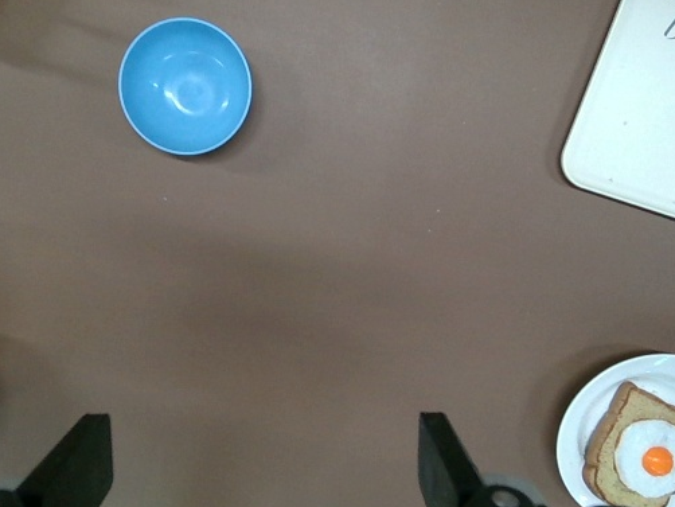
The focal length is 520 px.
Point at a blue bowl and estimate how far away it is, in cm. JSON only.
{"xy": [183, 71], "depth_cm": 55.0}
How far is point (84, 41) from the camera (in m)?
0.559
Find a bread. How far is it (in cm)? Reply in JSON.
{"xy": [632, 405], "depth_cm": 57.5}
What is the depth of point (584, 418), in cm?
61.0
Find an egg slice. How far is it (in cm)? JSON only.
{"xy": [655, 455], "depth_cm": 58.1}
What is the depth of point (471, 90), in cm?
56.2
